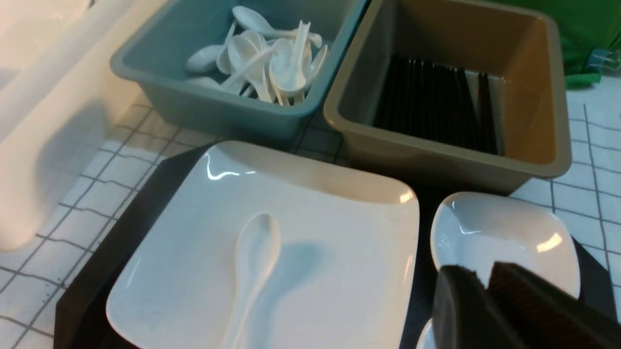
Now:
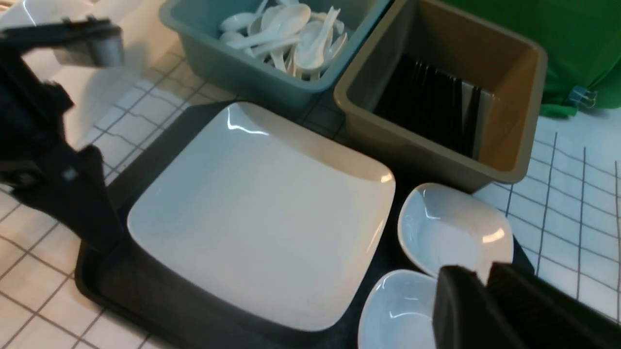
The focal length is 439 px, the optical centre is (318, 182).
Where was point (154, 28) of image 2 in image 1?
[111, 83]
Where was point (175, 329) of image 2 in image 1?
out of view
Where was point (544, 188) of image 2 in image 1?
[588, 171]
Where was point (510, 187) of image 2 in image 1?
[552, 178]
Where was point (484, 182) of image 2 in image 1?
[522, 180]
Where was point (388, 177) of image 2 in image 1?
[408, 195]
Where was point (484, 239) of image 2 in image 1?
[539, 248]
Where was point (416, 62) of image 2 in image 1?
[410, 60]
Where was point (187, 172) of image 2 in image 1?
[171, 236]
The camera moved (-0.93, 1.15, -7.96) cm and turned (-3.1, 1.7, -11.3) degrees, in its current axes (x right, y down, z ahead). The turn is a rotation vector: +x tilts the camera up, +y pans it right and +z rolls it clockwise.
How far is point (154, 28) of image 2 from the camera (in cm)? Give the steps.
Match in image 1: (111, 83)
Lens distortion: small
Without the rotation = (111, 83) rotated by (3.1, -1.7, 11.3) degrees = (118, 15)
Parallax in x = 118 - 154 = -36 px
Pixels from centre = 118 - 318 = -200 px
Depth = (focal length * move right - pixels from centre * move ahead) / parallax = (439 * (-0.93) - (-200) * (-7.96)) / (-36) = (-408.27 - 1592) / (-36) = -2000.27 / (-36) = 55.6 cm
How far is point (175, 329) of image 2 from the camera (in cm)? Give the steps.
Match in image 1: out of view, so can't triangulate
Depth ~ 40.0 cm
